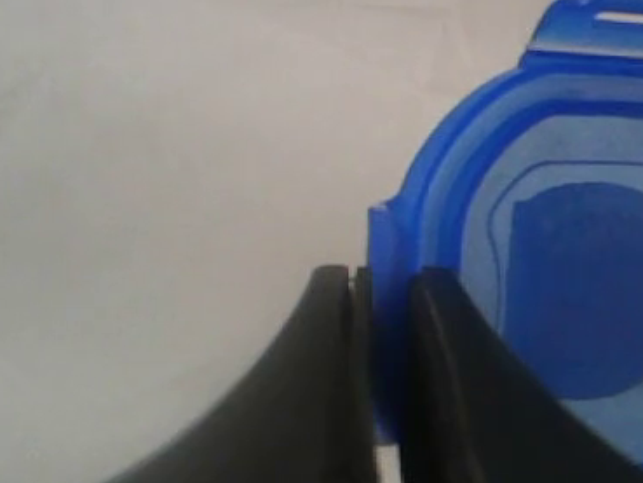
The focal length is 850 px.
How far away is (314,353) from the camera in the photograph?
0.299 feet

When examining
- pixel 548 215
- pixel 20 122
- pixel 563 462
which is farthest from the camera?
pixel 20 122

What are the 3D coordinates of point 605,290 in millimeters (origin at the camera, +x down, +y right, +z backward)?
(9, 52, -156)

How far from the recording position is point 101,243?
0.409 m

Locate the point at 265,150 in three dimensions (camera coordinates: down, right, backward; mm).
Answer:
(-44, -27, -421)

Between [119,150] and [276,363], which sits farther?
[119,150]

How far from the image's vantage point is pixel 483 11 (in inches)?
17.26

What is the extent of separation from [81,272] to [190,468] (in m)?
0.353

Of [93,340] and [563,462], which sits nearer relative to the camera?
[563,462]

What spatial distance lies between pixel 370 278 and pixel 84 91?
0.328 meters

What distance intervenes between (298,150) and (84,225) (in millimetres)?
104

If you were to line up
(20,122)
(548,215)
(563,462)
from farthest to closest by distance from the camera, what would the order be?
(20,122), (548,215), (563,462)

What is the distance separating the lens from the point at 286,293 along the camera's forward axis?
422 millimetres

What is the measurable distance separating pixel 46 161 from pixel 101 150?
0.96 inches

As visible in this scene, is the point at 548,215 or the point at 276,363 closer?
the point at 276,363

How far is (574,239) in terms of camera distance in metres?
0.153

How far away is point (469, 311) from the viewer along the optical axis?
0.100m

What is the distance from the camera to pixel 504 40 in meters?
0.440

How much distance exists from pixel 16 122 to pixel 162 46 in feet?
0.243

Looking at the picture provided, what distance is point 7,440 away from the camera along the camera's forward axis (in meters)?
0.404

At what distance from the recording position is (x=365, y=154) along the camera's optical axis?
0.428 meters

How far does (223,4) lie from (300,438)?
1.216ft

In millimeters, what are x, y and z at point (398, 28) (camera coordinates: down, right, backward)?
(-109, 39, -431)
